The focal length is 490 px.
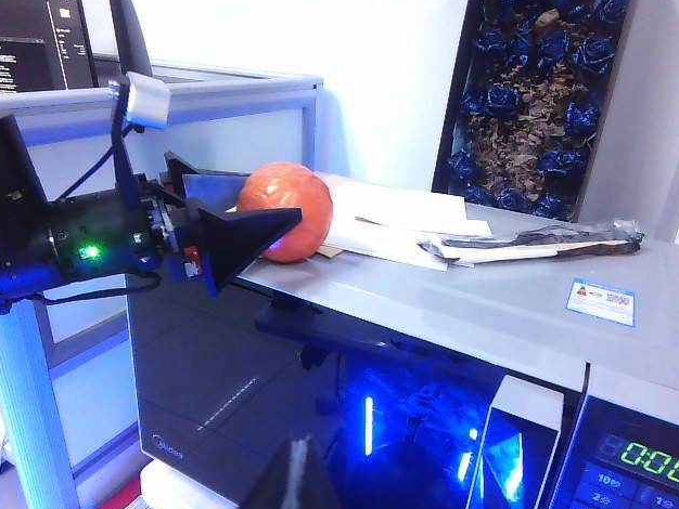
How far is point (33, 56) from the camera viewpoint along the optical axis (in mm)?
1118

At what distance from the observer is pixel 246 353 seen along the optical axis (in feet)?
1.289

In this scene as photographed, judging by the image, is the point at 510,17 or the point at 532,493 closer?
the point at 532,493

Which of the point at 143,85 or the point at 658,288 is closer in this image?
the point at 143,85

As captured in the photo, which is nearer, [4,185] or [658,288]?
[4,185]

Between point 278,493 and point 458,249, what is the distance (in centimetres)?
36.7

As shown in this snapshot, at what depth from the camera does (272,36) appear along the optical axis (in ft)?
3.190

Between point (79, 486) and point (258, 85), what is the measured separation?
615 millimetres

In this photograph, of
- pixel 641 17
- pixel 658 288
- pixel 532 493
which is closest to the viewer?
pixel 532 493

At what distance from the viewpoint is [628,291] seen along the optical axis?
388mm

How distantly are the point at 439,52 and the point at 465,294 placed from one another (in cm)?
60.1

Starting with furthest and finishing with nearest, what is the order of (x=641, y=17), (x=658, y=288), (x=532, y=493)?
1. (x=641, y=17)
2. (x=658, y=288)
3. (x=532, y=493)

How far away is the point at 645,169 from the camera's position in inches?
29.35

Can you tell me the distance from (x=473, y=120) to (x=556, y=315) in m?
0.464

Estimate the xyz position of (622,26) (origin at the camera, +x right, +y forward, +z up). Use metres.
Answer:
(0.361, 0.627, 0.291)

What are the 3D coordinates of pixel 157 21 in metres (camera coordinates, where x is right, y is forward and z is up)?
(-0.399, 1.091, 0.513)

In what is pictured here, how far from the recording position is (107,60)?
1138 millimetres

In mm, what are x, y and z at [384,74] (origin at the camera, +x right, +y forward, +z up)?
(81, 890, 326)

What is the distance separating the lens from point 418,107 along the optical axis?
0.880 m

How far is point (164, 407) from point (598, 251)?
429 mm

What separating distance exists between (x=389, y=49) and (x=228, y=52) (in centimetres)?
36.2

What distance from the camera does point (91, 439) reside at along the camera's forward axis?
644 millimetres

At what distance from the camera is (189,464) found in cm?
48.2
